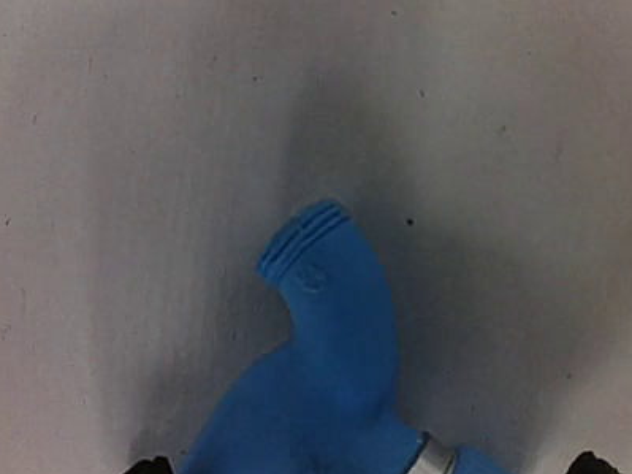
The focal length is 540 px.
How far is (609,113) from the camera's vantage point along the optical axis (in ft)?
0.316

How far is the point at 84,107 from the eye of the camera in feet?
0.394

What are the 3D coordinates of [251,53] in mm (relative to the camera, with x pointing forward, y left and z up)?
(110, 14, 39)

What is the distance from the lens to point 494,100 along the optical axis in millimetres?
101

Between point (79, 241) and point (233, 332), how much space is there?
45 mm

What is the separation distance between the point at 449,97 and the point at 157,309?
3.15 inches

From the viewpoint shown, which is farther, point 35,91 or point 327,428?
point 35,91

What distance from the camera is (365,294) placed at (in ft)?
0.311

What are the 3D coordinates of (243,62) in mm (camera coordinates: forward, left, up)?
(111, 16, 37)

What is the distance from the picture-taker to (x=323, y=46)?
107 mm

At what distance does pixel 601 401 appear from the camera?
0.104m

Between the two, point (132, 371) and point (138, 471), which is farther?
point (132, 371)

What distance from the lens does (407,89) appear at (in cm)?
10.4

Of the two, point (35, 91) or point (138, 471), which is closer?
point (138, 471)

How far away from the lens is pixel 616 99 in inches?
3.77

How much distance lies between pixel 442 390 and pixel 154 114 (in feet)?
0.288

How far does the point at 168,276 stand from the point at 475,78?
0.261 ft

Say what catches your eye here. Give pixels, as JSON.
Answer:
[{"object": "blue water faucet", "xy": [336, 387]}]
